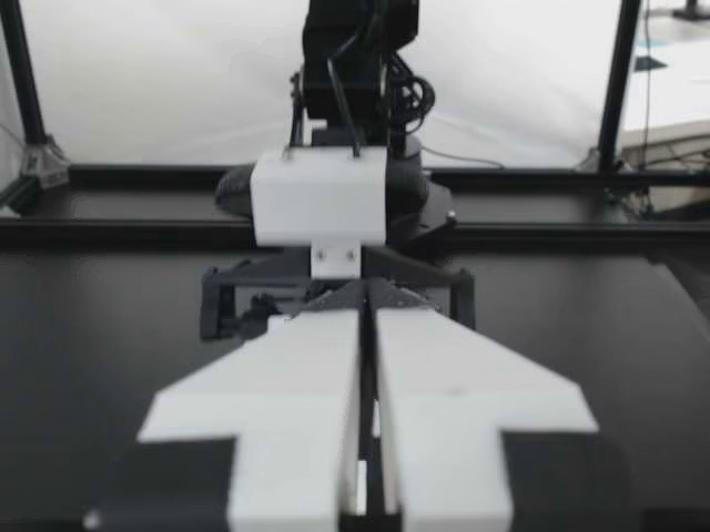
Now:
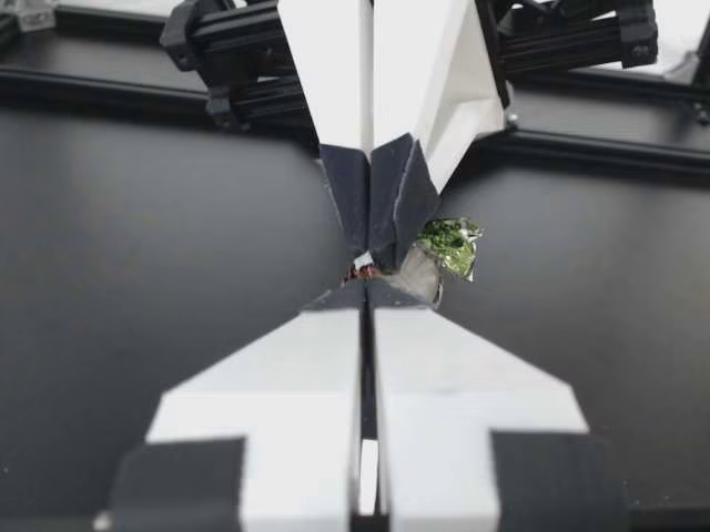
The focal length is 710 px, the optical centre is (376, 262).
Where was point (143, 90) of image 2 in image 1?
[149, 224]
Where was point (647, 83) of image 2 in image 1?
[561, 175]
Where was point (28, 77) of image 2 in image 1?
[53, 224]
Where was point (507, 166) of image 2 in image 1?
[451, 253]
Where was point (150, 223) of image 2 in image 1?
[167, 326]
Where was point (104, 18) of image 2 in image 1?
[108, 171]
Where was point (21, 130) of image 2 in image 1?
[52, 266]
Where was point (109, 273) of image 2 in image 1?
[139, 366]
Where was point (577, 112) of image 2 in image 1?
[506, 205]
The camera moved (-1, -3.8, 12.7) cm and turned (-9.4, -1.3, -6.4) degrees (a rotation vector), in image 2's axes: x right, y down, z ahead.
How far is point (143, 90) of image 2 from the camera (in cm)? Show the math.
Same point in image 1: (149, 224)
Lens distortion: small
Without the rotation = (149, 224) rotated by (9.4, 1.3, 6.4) degrees = (173, 81)
Shift in x = 173 − 143 = 30 px
Pixels from centre = 173 − 376 = -203 px
Depth = (focal length × move right − pixels from centre × move ahead) ÷ shift = (710 × (-1) − (-203) × 12.7) ÷ 30 = (-710 − (-2578.1)) ÷ 30 = 1868.1 ÷ 30 = 62.3 cm
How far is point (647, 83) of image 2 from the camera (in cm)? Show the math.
Same point in image 1: (561, 175)
Lens distortion: small
Without the rotation = (561, 175) rotated by (9.4, 1.3, 6.4) degrees = (600, 76)
Shift in x = 600 − 647 = -47 px
Pixels from centre = 600 − 376 = 224 px
Depth = (focal length × move right − pixels from centre × move ahead) ÷ shift = (710 × (-1) − 224 × 12.7) ÷ (-47) = (-710 − 2844.8) ÷ (-47) = -3554.8 ÷ (-47) = 75.6 cm
